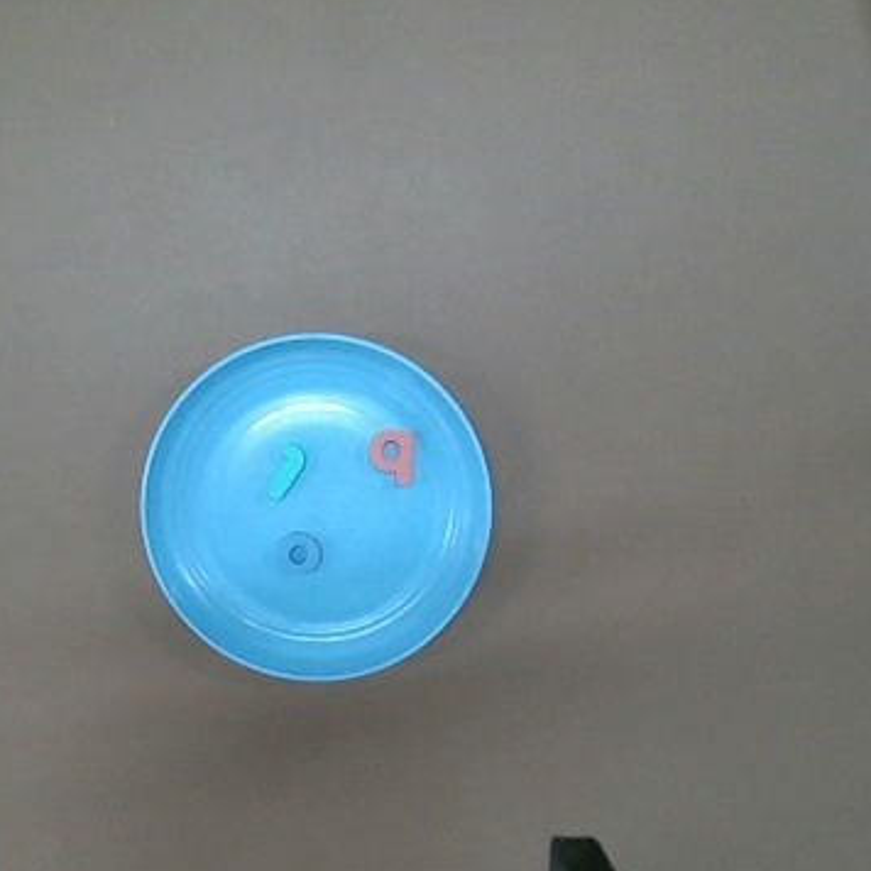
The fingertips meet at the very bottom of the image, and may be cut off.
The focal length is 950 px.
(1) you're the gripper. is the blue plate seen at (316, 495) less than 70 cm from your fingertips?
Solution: Yes.
